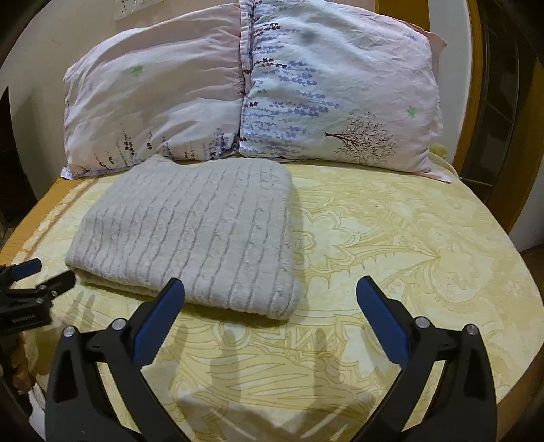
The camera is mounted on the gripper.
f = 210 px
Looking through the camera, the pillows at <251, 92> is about thirty-one centimetres away.
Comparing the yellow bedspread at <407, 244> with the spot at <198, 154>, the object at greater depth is the spot at <198, 154>.
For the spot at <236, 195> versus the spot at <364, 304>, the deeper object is the spot at <236, 195>.
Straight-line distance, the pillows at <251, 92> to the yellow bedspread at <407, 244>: thirty-three centimetres.
